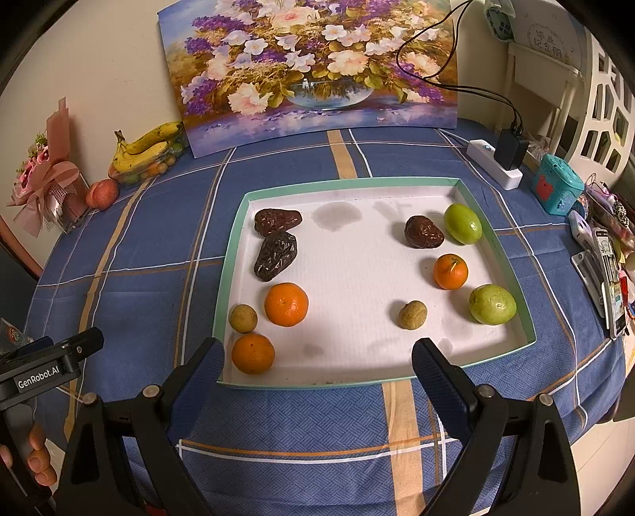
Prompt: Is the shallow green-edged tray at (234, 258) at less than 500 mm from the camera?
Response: Yes.

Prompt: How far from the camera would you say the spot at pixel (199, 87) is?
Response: 33.9 cm or so.

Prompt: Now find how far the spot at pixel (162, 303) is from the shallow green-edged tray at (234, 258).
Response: Estimated: 11.3 cm.

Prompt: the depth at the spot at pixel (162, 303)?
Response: It's about 25.4 cm away.

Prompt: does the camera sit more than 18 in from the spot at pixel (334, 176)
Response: No.

